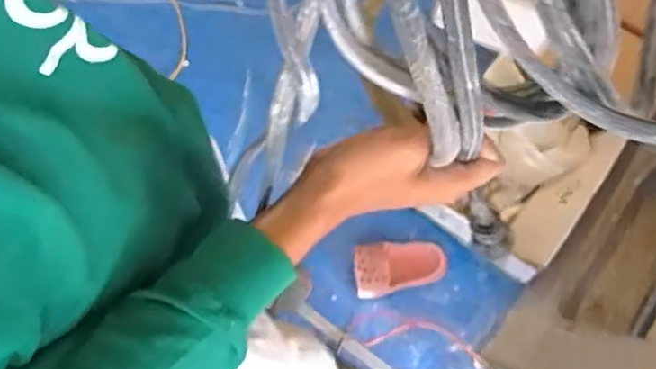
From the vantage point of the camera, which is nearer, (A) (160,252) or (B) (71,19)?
(B) (71,19)

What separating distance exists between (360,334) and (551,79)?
1227 mm

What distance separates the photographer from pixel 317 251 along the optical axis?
4.804 feet

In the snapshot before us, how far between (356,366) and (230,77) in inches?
29.65

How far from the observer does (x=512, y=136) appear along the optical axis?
4.599ft

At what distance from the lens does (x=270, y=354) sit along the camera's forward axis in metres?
0.648

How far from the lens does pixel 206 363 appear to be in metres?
0.407

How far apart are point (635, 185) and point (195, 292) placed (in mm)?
1176

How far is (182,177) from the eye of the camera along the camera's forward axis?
1.622 ft

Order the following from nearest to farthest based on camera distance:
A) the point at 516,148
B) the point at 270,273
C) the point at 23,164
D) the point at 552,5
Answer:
1. the point at 552,5
2. the point at 23,164
3. the point at 270,273
4. the point at 516,148

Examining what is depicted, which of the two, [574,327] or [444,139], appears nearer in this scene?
[444,139]

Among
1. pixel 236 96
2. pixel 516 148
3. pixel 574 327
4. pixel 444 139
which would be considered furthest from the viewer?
pixel 236 96

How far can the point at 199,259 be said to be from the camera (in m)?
0.416

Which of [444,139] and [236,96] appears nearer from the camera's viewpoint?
[444,139]

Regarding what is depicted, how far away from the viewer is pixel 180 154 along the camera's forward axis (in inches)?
19.76

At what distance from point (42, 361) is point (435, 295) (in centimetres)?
113.6

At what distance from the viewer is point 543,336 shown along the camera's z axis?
1248 mm

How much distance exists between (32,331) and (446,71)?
246 millimetres

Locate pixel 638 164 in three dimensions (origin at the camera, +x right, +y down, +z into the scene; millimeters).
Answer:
(641, -42, 1342)

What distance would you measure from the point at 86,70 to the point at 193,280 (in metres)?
0.138

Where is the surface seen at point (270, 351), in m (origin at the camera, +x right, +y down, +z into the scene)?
(-0.054, 0.159, 0.650)

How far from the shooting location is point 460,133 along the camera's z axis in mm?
373

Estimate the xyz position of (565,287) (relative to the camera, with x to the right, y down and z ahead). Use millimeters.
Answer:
(482, 208, 1337)
